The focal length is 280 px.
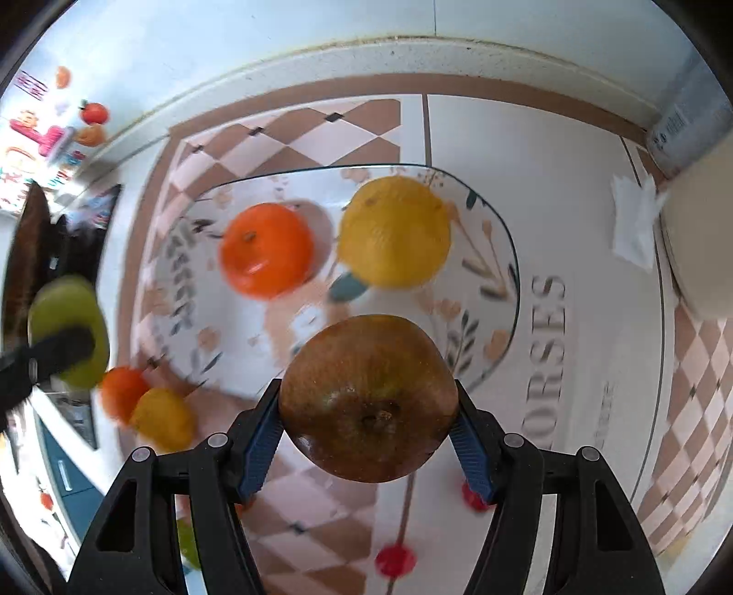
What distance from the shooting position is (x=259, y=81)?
0.214 m

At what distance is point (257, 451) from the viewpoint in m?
0.075

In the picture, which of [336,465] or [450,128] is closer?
[336,465]

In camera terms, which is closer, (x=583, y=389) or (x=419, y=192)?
(x=419, y=192)

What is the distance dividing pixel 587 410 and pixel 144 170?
0.558m

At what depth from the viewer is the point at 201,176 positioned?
0.237 metres

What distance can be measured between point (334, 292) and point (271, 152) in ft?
0.509

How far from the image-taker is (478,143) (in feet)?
0.625

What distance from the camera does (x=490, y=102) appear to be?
0.193m

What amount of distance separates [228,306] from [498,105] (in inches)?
11.77

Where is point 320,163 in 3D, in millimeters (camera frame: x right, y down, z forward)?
(-37, -124, 212)

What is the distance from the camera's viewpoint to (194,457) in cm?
6.1

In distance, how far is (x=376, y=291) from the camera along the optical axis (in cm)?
18.4

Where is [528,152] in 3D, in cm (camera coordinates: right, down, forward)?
(13.9, -13.5, 18.2)

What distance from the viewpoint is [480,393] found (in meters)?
0.171

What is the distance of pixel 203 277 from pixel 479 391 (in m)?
0.230

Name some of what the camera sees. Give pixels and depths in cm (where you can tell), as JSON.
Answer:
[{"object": "clear glass plate", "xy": [502, 238]}, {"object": "brown pear-like fruit", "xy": [369, 396], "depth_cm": 7.9}, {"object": "yellow lemon", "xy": [394, 231], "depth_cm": 12.9}, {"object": "worktop", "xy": [527, 151], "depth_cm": 18.2}]

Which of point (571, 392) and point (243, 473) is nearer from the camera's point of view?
point (243, 473)
